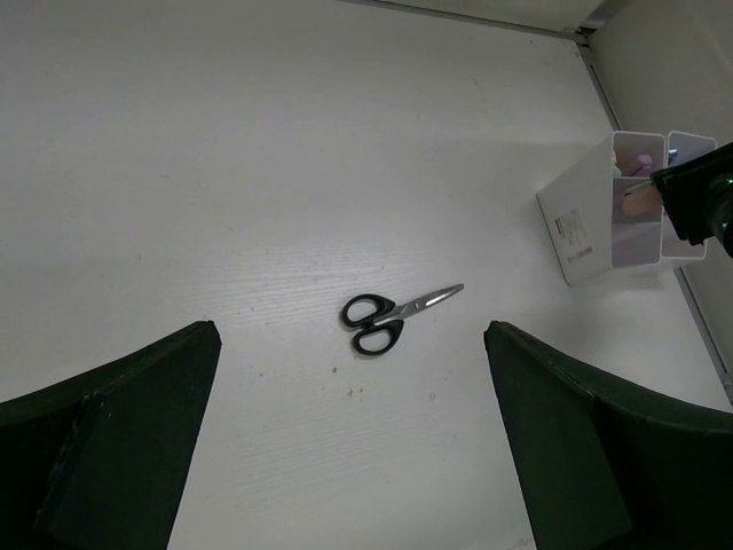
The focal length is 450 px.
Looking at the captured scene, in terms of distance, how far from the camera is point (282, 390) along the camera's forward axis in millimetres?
413

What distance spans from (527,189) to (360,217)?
263mm

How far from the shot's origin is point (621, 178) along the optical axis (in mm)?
519

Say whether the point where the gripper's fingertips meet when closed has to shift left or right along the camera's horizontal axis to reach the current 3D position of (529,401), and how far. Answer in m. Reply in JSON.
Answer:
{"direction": "right", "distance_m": 0.046}

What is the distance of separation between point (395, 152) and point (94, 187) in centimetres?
32.9

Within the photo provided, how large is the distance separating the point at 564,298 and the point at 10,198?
0.602 meters

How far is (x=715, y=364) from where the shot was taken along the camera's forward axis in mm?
664

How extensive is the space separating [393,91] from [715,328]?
614 millimetres

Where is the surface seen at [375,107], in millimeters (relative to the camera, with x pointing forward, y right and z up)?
(569, 7, 222)

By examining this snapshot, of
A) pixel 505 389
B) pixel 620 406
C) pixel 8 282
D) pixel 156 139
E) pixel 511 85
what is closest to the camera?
pixel 620 406

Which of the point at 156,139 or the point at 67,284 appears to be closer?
the point at 67,284

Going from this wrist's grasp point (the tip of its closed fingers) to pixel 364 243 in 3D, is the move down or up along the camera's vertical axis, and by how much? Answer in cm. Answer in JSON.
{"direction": "up", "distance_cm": 5.8}

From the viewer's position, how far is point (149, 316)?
391mm

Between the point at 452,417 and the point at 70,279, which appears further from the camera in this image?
the point at 452,417

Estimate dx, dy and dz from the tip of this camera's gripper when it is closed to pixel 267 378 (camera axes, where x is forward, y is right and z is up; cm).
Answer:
(26.2, -8.8, -7.3)

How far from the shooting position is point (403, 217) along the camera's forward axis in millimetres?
528

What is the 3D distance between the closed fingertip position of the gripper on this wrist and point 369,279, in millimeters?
335

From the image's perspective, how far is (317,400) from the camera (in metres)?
0.421

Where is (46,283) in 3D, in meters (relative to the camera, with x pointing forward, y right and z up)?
(0.370, -0.270, -0.002)

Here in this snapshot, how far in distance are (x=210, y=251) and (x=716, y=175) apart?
489 millimetres

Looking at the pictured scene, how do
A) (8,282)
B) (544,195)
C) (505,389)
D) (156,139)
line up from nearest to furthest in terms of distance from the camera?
(505,389) < (8,282) < (156,139) < (544,195)

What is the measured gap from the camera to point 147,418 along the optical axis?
4.03 inches

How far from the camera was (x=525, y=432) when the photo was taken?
0.380ft

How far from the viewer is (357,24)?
608 mm

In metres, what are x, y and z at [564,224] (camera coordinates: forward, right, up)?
(0.583, 0.254, 0.075)

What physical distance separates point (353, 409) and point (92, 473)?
1.184 ft
